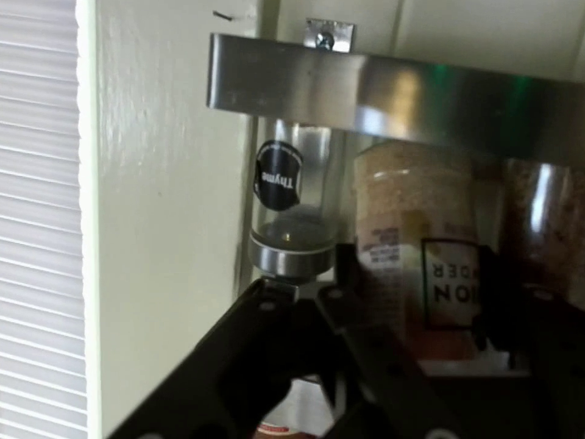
Seen from the camera, the container at pixel x=386, y=201 lies at a depth of 0.15 metres.
The reddish-brown jar at pixel x=563, y=226 appears at a camera distance of 0.14 metres.
The direct distance between the container at pixel x=386, y=201 and the thyme jar at pixel x=312, y=165 works out to 0.05 metres.
The range from the camera to the thyme jar at pixel x=312, y=165 is 0.19 metres.
The image puts the point at x=228, y=277 at a depth of 0.26 metres.
